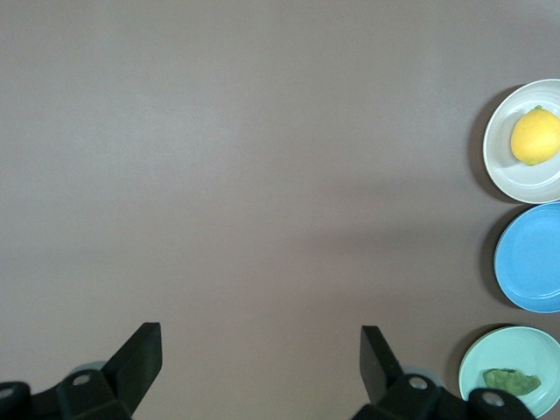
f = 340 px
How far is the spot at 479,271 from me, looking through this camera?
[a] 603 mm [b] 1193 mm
a
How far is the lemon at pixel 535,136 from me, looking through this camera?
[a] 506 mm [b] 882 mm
a
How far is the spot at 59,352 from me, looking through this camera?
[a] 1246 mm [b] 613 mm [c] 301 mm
b
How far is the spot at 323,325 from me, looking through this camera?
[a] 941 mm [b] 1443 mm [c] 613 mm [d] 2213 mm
c
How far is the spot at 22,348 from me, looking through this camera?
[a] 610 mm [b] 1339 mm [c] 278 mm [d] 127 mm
a
